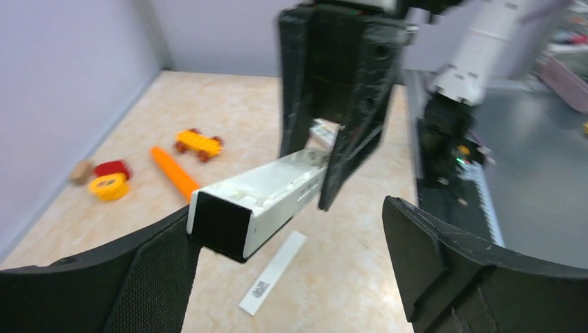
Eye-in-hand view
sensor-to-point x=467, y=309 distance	3.1 in.
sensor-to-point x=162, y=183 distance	24.1 in.
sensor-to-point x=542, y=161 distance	23.9 in.
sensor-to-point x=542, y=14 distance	27.2 in.
